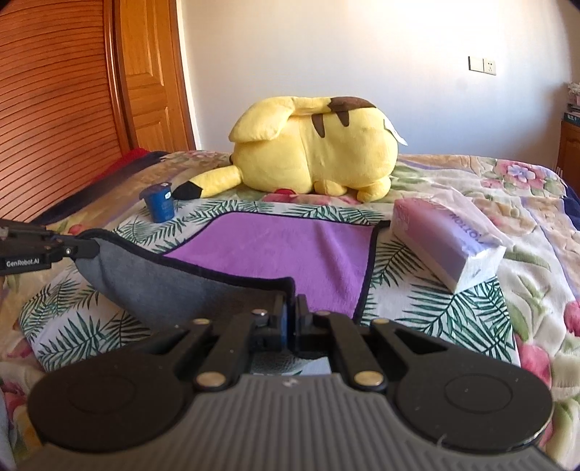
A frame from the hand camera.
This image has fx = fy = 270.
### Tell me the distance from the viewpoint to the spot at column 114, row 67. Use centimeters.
about 64.6 cm

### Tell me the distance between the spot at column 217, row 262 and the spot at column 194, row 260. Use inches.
about 1.5 in

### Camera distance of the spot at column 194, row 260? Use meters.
about 0.357 m

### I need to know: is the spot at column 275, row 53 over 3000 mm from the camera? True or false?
false

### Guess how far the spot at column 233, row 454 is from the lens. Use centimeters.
about 3.4 cm

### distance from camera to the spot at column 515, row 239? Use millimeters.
about 355 mm

